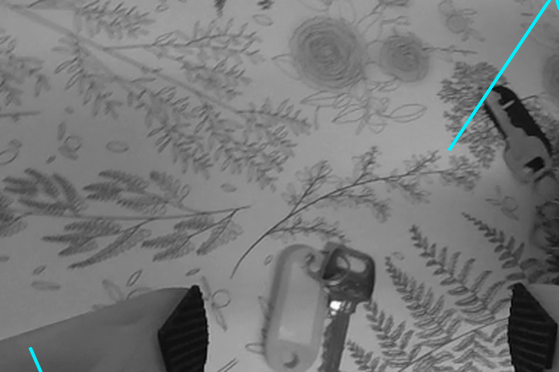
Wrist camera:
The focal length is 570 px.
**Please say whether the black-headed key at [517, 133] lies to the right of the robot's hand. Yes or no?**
Yes

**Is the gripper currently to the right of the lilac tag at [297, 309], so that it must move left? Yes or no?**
Yes

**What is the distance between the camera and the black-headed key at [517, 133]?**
About 29.7 centimetres

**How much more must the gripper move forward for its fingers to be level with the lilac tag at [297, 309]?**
About 9.8 centimetres

